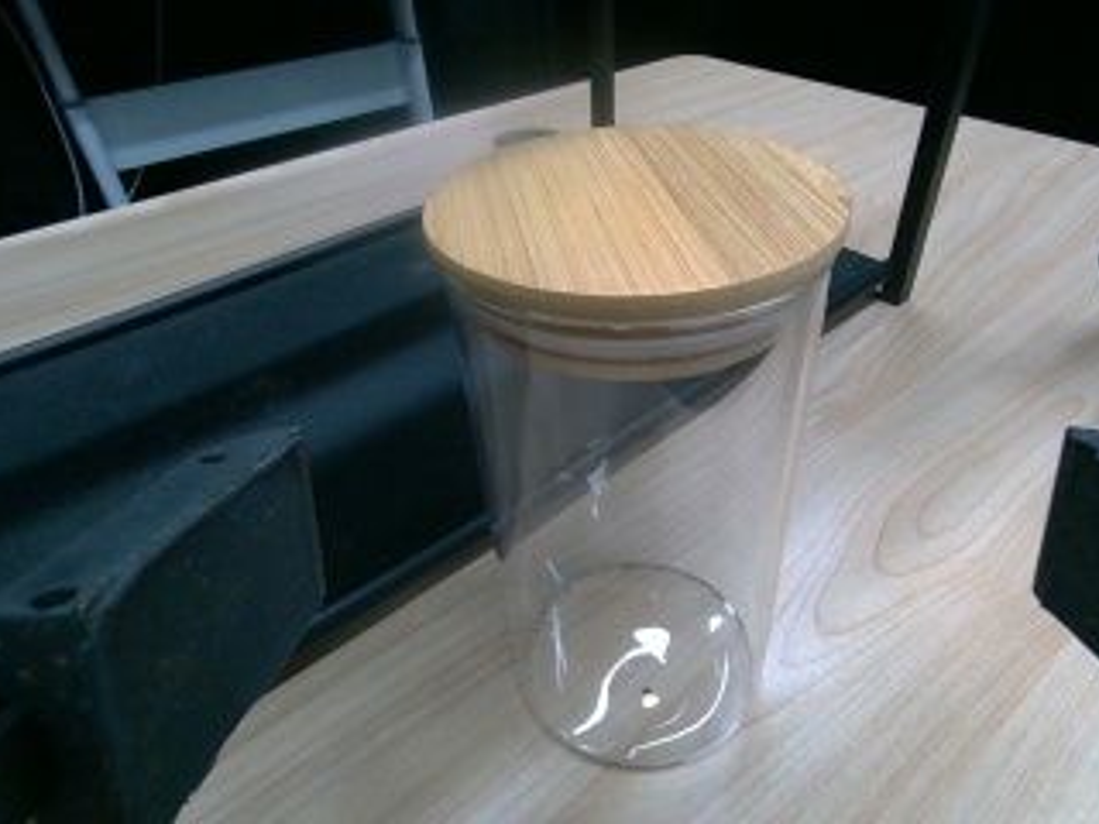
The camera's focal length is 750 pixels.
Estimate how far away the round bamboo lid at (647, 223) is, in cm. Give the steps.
Actual size ≈ 6.3 cm
Opposite edges: (424, 223), (846, 223)
Size in pixels = 846 − 424 = 422 px
Distance = focal length × actual size ÷ size in pixels = 750 × 6.3 ÷ 422 = 11.2 cm
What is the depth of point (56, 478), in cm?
23.9
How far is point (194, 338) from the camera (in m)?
0.301
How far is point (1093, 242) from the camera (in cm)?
37.9
